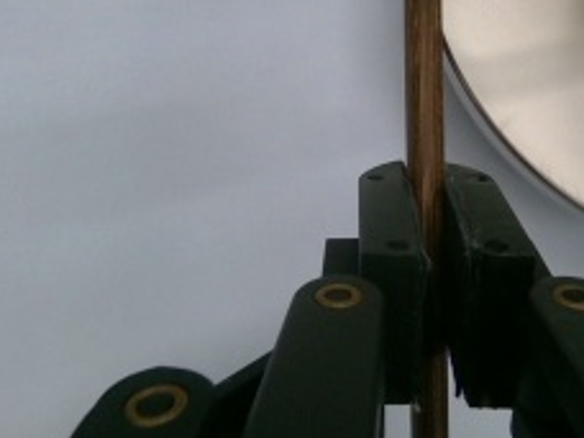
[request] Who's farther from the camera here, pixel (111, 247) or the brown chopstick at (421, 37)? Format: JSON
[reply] {"estimate": "pixel (111, 247)"}
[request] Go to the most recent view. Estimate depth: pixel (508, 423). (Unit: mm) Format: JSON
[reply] {"estimate_mm": 170}
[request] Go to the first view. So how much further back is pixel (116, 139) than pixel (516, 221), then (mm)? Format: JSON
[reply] {"estimate_mm": 92}
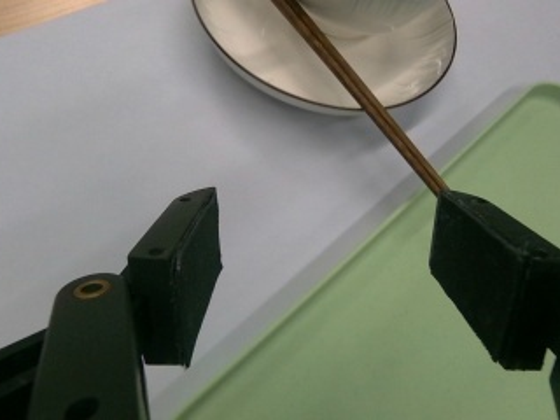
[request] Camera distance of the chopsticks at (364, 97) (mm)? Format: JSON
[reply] {"estimate_mm": 216}
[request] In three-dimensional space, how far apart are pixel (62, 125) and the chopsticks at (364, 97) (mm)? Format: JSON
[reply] {"estimate_mm": 172}
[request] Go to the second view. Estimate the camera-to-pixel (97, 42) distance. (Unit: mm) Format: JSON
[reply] {"estimate_mm": 243}
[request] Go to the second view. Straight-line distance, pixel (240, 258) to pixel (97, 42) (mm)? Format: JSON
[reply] {"estimate_mm": 168}
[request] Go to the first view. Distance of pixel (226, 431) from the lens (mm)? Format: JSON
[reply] {"estimate_mm": 67}
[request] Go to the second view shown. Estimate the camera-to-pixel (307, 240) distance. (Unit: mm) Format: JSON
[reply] {"estimate_mm": 215}
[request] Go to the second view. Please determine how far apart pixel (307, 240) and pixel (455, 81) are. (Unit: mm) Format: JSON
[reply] {"estimate_mm": 182}
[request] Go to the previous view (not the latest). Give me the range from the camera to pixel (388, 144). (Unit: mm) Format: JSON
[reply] {"estimate_mm": 186}
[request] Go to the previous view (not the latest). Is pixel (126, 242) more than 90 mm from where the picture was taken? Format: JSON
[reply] {"estimate": true}
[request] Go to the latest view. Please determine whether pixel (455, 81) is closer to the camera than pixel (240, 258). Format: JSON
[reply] {"estimate": false}
